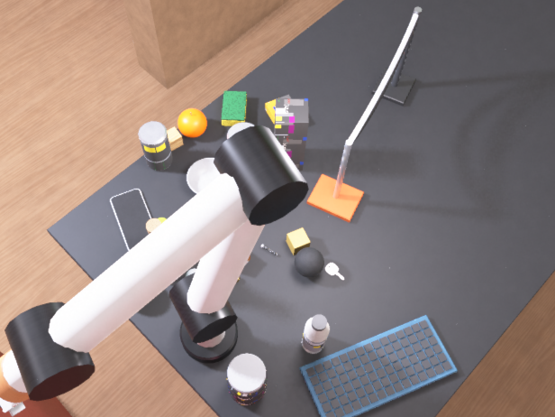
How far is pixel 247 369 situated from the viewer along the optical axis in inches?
44.20

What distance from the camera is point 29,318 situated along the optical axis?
2.606ft

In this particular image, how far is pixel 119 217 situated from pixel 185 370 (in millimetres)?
395

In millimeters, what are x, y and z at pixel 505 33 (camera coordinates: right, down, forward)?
(648, -495, 1719)

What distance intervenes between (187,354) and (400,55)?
0.822 metres

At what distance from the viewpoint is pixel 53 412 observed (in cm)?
160.9

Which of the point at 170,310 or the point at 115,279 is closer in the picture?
the point at 115,279

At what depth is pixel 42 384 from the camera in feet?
2.521

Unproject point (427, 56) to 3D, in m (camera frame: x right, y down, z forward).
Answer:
(0.416, -0.421, 1.670)

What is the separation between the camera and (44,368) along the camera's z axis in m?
0.764

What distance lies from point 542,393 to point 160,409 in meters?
1.248

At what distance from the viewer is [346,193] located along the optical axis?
1.436 metres

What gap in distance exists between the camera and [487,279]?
136.0cm

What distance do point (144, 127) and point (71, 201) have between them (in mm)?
1016

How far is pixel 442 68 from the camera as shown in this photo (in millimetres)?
1651

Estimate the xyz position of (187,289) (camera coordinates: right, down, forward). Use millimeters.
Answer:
(-163, 147, 1076)

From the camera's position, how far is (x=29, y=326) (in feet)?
2.589

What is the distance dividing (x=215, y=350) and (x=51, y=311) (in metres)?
0.480

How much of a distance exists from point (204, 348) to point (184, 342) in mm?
44
